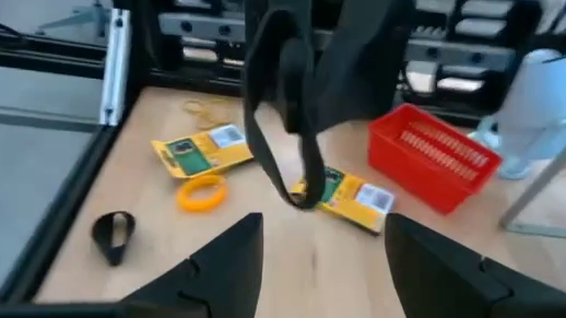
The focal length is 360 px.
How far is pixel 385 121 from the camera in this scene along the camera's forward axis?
1.592 feet

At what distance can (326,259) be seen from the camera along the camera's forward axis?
35.6 centimetres

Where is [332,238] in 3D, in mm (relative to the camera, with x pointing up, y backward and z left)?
(-86, -376, -53)

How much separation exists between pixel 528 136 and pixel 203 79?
0.474 m

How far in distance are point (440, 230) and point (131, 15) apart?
475 mm

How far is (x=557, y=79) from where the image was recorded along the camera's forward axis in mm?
413

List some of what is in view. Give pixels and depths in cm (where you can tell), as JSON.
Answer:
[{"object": "yellow ring", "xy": [202, 193]}, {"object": "yellow packet", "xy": [346, 197], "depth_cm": 41.5}, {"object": "black clip", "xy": [113, 234], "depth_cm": 33.3}]

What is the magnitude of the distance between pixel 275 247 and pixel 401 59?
0.248 m

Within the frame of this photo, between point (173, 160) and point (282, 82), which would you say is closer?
point (282, 82)

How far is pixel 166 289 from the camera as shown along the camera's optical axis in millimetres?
62

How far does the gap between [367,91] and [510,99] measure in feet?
1.316

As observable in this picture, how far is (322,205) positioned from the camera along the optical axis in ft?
1.316

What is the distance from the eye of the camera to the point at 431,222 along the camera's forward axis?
0.419 meters

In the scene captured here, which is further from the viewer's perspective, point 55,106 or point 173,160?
point 55,106

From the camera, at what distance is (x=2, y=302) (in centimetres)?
27.7

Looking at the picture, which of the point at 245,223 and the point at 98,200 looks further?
the point at 98,200

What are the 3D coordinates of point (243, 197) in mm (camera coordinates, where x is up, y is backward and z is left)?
(-43, -402, 45)

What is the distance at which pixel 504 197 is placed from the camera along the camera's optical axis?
0.478m
